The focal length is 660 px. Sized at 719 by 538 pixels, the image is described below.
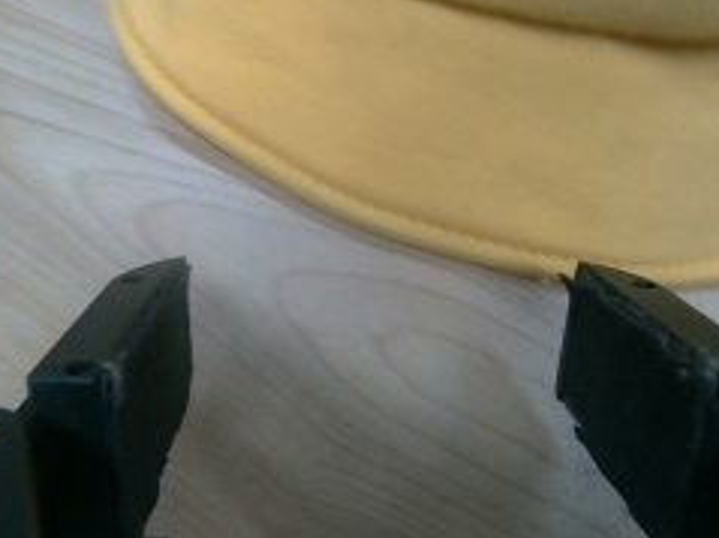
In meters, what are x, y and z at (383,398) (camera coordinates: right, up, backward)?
(0.004, -0.022, -0.114)

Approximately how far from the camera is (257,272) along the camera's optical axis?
0.121 meters

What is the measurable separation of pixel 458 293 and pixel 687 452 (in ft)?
0.185

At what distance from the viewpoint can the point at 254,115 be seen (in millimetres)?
123

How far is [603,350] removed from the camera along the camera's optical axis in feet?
0.286

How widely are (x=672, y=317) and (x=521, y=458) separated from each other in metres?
0.043

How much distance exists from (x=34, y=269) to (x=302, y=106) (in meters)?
0.058

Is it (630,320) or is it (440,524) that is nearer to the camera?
(630,320)

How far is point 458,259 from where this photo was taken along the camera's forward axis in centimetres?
12.4

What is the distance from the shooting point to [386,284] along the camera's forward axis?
0.402 feet

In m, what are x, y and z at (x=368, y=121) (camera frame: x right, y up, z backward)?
(0.001, 0.026, -0.118)

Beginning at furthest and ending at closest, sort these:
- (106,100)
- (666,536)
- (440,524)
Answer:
(106,100) > (440,524) > (666,536)

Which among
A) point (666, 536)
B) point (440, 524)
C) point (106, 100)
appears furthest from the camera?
point (106, 100)

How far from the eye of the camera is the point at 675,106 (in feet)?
0.368

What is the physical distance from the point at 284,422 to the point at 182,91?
6.8cm

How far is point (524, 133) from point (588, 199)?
1.7 cm

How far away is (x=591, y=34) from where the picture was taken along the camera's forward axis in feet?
0.346

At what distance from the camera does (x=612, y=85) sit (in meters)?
0.110

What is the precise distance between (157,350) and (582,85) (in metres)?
0.079

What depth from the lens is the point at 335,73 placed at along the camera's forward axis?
11.6 centimetres

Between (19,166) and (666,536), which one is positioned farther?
(19,166)

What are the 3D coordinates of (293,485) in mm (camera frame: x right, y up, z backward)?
(-11, -35, -106)
